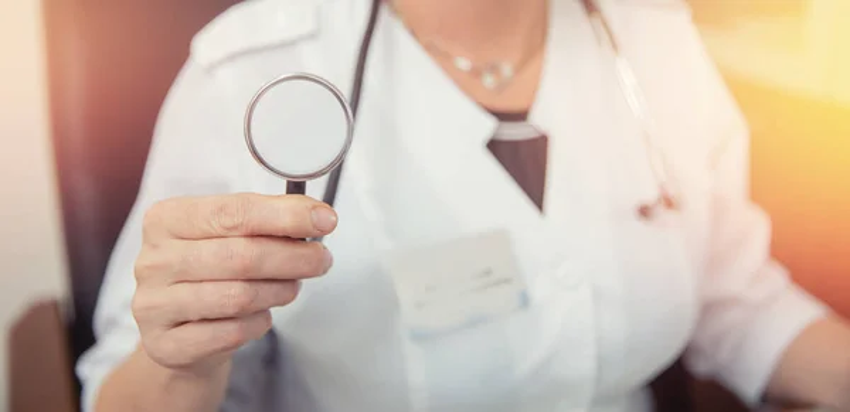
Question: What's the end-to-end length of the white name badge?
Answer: 8.8cm

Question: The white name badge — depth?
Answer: 80.2cm

